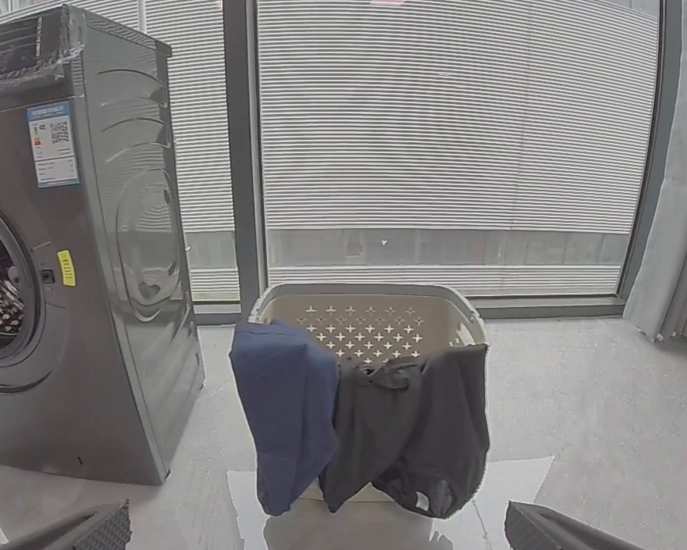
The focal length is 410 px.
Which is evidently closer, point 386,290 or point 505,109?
point 386,290

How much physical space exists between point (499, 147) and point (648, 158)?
65.2 cm

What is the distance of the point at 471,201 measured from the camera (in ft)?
4.46

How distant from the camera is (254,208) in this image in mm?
1140

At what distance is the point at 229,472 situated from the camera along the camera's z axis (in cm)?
75.9

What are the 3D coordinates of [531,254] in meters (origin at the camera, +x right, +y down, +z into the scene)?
(0.699, -0.082, 1.455)

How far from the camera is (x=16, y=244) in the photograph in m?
0.50

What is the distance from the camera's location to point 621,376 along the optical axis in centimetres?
109.7

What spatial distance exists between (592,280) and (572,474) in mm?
1007

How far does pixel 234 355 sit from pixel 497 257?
3.809ft

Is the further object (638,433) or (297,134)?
(297,134)

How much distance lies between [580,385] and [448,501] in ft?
2.34

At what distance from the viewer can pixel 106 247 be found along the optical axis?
53.3cm

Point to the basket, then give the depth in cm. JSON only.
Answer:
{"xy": [368, 320], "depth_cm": 82.5}

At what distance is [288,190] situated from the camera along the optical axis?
1291 millimetres

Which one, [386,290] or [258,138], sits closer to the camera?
[386,290]

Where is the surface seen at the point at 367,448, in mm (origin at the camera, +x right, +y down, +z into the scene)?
(38, 255, 572)

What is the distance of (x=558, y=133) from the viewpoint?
1299 mm
